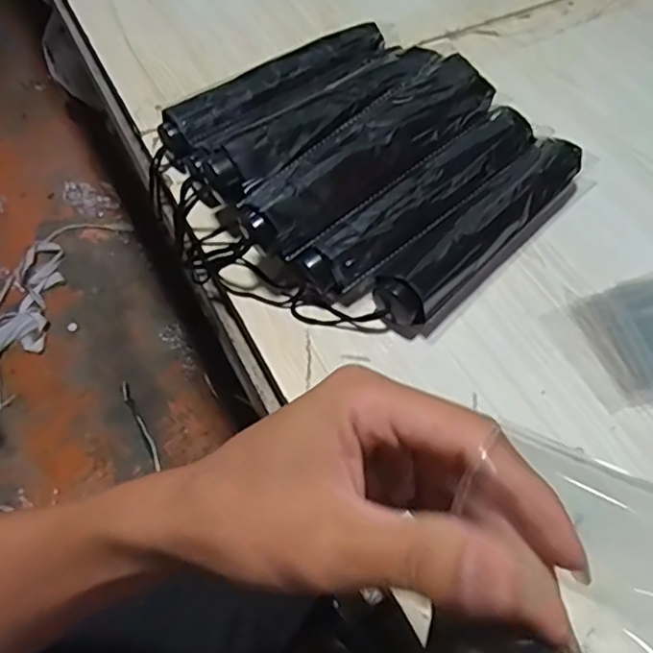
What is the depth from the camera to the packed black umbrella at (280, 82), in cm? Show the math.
Opposite edges: (162, 139), (381, 34)
Physical size parallel to the image plane ≈ 23.8 cm
Apparent size = √((381 - 162)² + (139 - 34)²) = 243 px
Focal length ≈ 590 px
Distance = focal length · physical size / apparent size = 590 · 23.8 / 243 = 57.8 cm
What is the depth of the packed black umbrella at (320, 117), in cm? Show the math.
Opposite edges: (212, 188), (415, 47)
Physical size parallel to the image plane ≈ 21.2 cm
Apparent size = √((415 - 212)² + (188 - 47)²) = 247 px
Distance = focal length · physical size / apparent size = 590 · 21.2 / 247 = 50.6 cm
